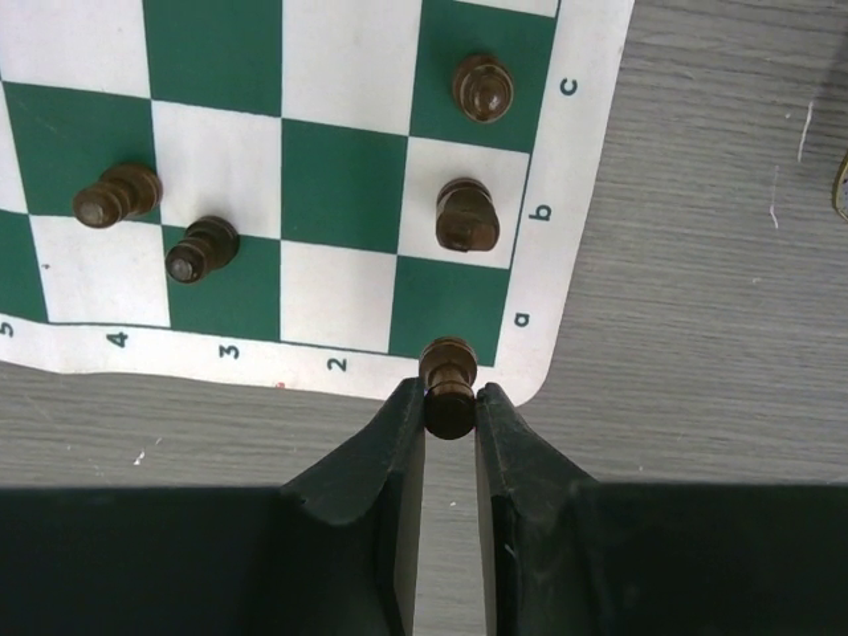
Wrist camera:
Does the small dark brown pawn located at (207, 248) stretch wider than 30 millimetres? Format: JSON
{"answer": false}
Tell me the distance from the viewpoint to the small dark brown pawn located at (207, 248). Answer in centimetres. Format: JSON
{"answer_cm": 16.3}
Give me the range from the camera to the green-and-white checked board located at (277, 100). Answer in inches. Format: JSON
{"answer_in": 6.4}
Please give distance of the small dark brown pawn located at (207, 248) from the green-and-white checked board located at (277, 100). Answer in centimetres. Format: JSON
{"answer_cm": 4.7}
